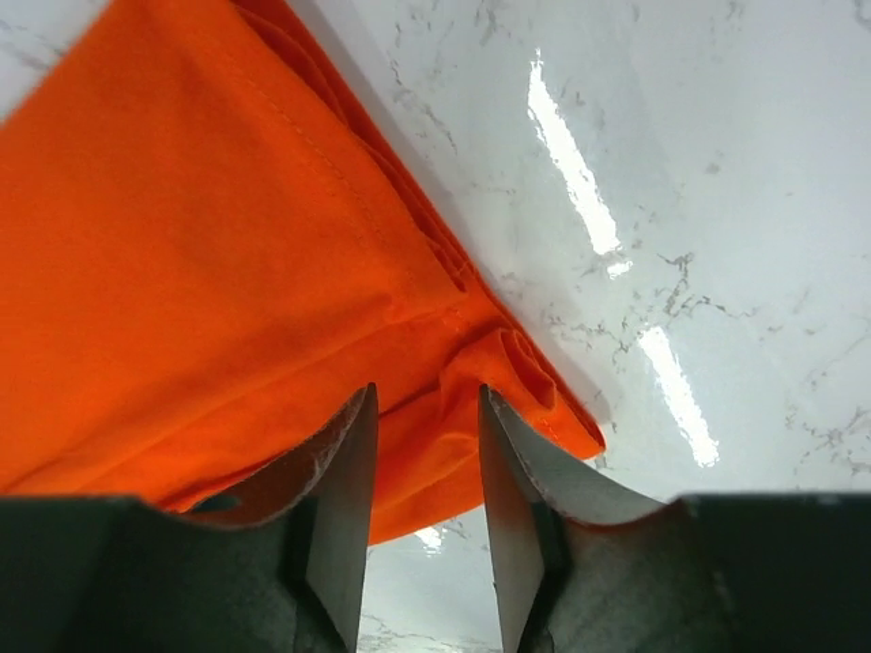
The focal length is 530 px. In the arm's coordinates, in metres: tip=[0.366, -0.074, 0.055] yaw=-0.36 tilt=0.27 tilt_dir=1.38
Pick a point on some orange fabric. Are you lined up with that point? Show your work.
Orange fabric: at (225, 257)
Spot straight below the gripper: (432, 321)
Error right in the image ≈ -0.066 m
Error up in the image ≈ 0.023 m
Image right, in the arm's axes = (cos(yaw), sin(yaw)) = (cos(-0.36), sin(-0.36)) = (0.936, -0.352)
Image up, in the arm's axes = (-sin(yaw), cos(yaw)) = (0.352, 0.936)
Move = error right × image right + error up × image up = -0.066 × (0.936, -0.352) + 0.023 × (0.352, 0.936) = (-0.054, 0.045) m
Goal = tip + move = (0.366, -0.074) + (-0.054, 0.045) = (0.312, -0.029) m
Distance to move = √((-0.054)² + 0.045²) = 0.070 m
Lined up (within 0.02 m)? 0.070 ≥ 0.02, so no
